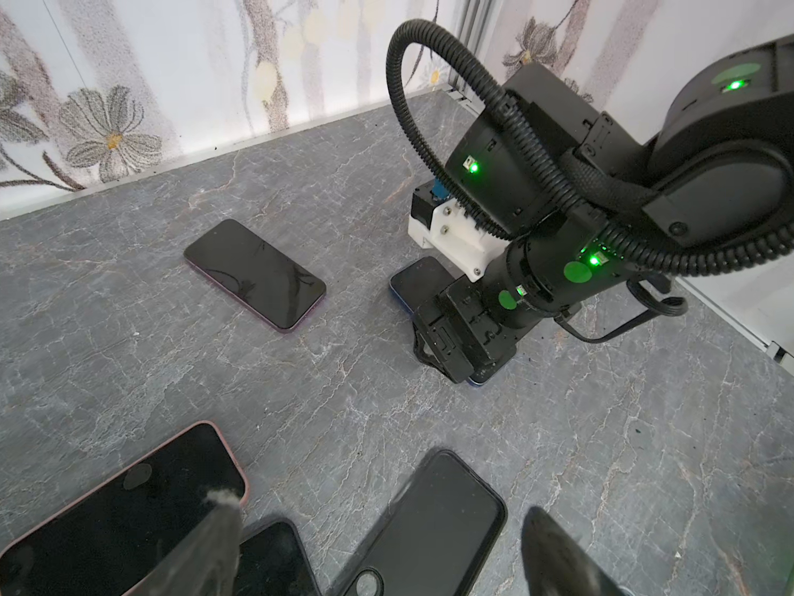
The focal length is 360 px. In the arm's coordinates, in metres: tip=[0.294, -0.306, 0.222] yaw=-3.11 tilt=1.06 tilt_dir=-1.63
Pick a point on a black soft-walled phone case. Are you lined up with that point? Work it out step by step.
Black soft-walled phone case: at (426, 555)
Spot straight below the gripper: (333, 556)
Offset right in the image ≈ 0.072 m
Offset up in the image ≈ 0.000 m
Image right, in the arm's axes = (cos(yaw), sin(yaw)) = (cos(-3.11), sin(-3.11)) = (-1.000, -0.032)
Image up, in the arm's axes = (-sin(yaw), cos(yaw)) = (0.032, -1.000)
Move = offset right × image right + offset up × image up = 0.072 × (-1.000, -0.032) + 0.000 × (0.032, -1.000) = (-0.072, -0.002) m
New position = tip + move = (0.294, -0.306) + (-0.072, -0.002) = (0.222, -0.308) m
Distance to move = √((-0.072)² + (-0.002)²) = 0.072 m
Lined up (within 0.02 m)? 0.072 ≥ 0.02, so no
